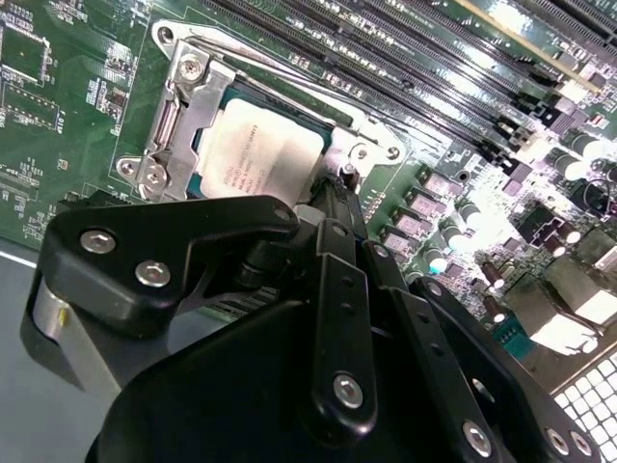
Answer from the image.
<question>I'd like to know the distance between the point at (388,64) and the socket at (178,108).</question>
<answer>Roughly 8 centimetres in a straight line.</answer>
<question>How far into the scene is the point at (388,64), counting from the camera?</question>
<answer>Close to 14 centimetres.</answer>
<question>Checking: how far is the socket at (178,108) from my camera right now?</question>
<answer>Close to 14 centimetres.</answer>
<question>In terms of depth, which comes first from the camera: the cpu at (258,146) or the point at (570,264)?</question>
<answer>The cpu at (258,146) is nearer.</answer>
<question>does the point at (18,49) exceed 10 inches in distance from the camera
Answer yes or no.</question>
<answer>No</answer>
